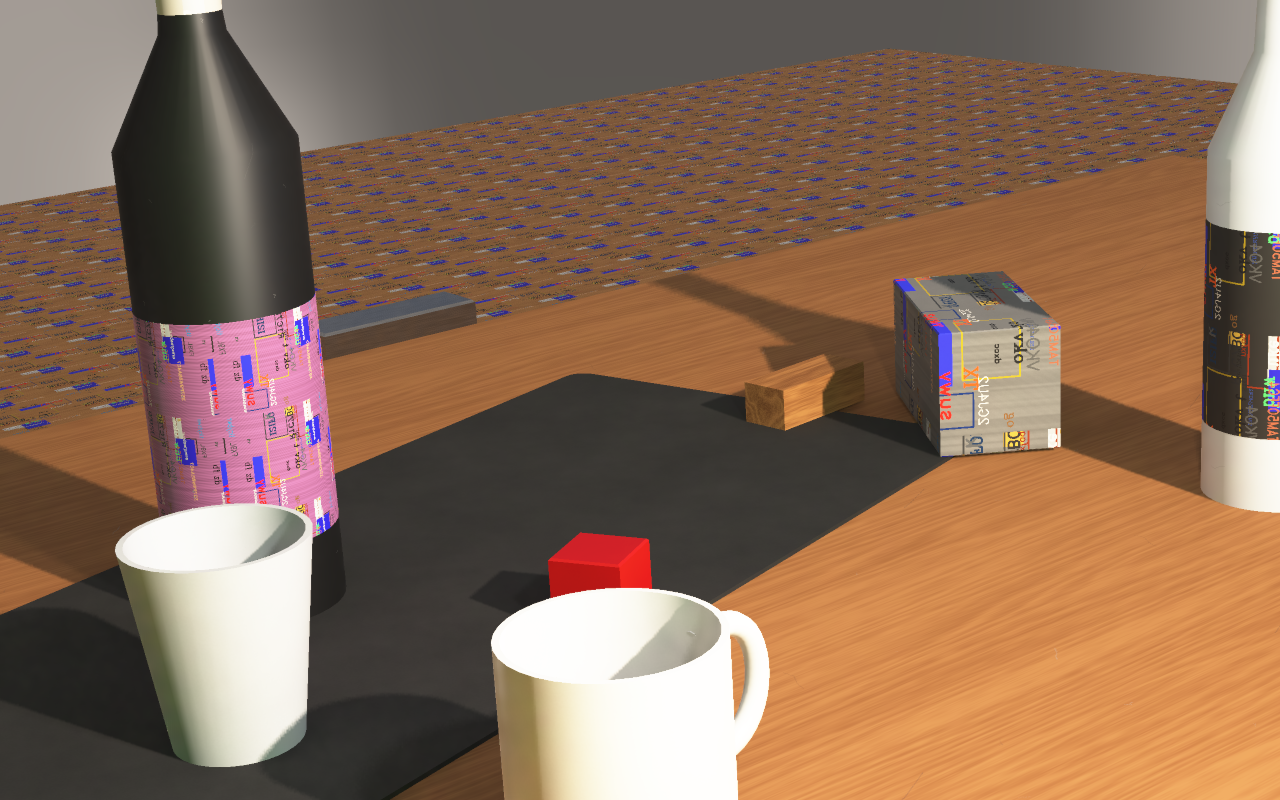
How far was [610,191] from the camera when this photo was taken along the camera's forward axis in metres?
5.165

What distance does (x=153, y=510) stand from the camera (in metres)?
1.219

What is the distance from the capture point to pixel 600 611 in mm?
824

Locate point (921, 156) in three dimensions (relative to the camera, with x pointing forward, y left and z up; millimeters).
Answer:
(5363, -714, 618)

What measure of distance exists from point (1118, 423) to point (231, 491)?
1.795ft

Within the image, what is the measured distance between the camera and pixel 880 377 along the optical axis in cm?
138.8

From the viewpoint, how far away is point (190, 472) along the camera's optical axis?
101.2 centimetres

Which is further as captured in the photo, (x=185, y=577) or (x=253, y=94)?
(x=253, y=94)

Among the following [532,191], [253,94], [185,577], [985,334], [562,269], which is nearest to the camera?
[185,577]

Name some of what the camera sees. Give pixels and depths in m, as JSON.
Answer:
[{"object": "cup", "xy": [225, 626], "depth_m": 0.864}, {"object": "block", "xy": [804, 391], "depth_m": 1.291}]

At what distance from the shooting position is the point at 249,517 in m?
0.928

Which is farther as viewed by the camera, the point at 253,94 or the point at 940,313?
the point at 940,313

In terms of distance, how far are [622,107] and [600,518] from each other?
5313mm

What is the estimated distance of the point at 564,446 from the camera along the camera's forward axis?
4.199 ft

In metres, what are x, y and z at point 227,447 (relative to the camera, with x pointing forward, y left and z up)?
(1.005, 0.196, -0.023)

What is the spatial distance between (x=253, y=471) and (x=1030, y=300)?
1.618 ft

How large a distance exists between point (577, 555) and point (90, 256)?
13.145 ft

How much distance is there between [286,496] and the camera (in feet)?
3.352
